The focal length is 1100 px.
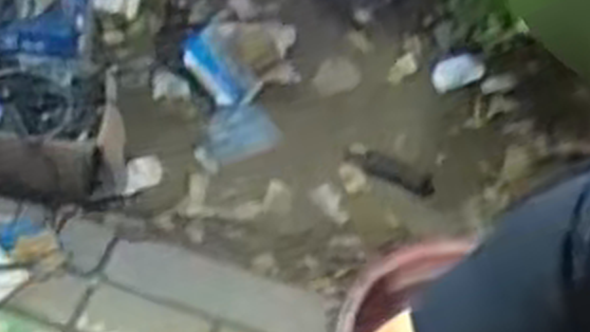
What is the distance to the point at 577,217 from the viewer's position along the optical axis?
754 millimetres

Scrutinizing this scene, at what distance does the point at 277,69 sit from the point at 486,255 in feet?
3.87

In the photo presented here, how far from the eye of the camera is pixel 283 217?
176.3cm

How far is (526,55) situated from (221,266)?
2.416ft

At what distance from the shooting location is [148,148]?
1847 millimetres

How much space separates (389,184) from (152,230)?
39.6cm

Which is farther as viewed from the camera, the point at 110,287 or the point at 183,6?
the point at 183,6

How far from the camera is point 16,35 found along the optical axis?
1.78 m

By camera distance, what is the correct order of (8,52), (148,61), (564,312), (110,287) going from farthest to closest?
(148,61), (8,52), (110,287), (564,312)

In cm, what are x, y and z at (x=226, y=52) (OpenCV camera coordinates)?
(-12.2, -20.3, 196.7)

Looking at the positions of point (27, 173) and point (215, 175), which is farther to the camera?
point (215, 175)

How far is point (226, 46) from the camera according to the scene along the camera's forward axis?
197.6 cm

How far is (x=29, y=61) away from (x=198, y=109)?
307 millimetres

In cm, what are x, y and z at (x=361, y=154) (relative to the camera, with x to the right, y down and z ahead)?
(10.9, -2.0, 186.5)

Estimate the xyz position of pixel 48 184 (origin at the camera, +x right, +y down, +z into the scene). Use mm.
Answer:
(-378, 30, 1670)

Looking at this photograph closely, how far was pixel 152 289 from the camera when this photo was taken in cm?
162.0

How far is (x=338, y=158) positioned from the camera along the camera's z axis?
6.053 ft

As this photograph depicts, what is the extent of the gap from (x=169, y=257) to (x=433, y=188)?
44.6 centimetres

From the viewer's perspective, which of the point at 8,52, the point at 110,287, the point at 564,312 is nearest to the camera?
the point at 564,312

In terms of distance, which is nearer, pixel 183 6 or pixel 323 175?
pixel 323 175

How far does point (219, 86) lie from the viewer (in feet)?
6.33

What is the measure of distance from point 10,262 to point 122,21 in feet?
1.86

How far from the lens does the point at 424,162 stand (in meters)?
1.86
